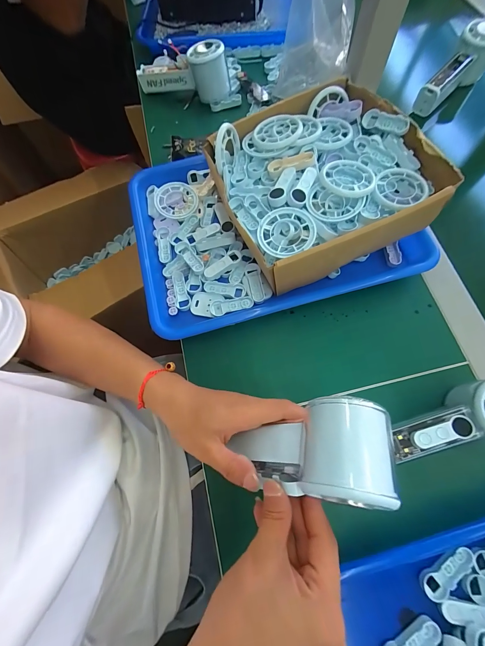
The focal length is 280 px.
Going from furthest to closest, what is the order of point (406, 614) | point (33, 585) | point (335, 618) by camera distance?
point (406, 614), point (33, 585), point (335, 618)

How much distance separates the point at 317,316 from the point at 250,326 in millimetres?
79

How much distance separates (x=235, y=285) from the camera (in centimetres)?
33.8

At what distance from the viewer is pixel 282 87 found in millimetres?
382

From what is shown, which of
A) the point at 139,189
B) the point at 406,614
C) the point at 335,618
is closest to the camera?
the point at 335,618

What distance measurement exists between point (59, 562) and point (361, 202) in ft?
1.280

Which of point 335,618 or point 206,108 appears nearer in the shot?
point 335,618

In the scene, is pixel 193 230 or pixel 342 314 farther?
pixel 193 230

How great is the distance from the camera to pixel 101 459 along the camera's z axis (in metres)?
0.253

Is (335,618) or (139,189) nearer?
(335,618)

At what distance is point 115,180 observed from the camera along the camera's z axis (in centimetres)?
70.7

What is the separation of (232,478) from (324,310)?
203 millimetres

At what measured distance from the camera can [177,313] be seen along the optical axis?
33.2 centimetres

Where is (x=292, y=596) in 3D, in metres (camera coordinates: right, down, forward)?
(0.028, 0.153, 0.156)

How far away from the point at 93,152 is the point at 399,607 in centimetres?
107.5

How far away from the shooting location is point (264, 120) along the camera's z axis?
1.065 ft

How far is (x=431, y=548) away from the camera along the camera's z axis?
0.728ft

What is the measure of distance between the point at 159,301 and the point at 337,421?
236 mm

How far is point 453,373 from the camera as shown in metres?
0.299

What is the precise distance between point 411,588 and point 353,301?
0.264 meters

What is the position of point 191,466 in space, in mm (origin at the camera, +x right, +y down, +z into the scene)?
(-62, 176, 342)

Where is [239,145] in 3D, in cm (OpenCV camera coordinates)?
(-0.3, -21.2, 33.5)

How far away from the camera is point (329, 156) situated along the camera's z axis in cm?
31.7
